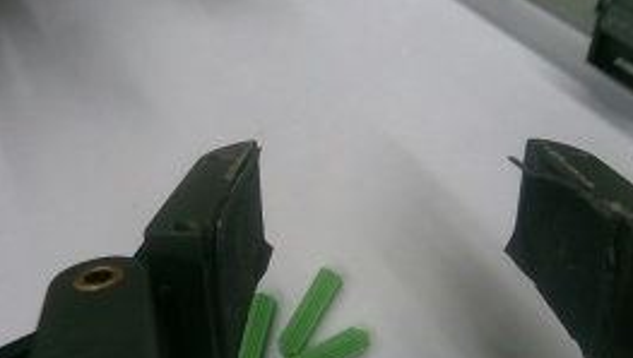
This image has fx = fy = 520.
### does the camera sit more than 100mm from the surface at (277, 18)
Yes

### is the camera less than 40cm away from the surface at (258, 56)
Yes

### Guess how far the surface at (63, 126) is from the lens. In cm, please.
22.2

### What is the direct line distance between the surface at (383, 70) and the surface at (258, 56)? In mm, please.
53

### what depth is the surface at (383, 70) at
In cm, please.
18.0

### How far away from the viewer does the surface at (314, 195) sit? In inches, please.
6.4

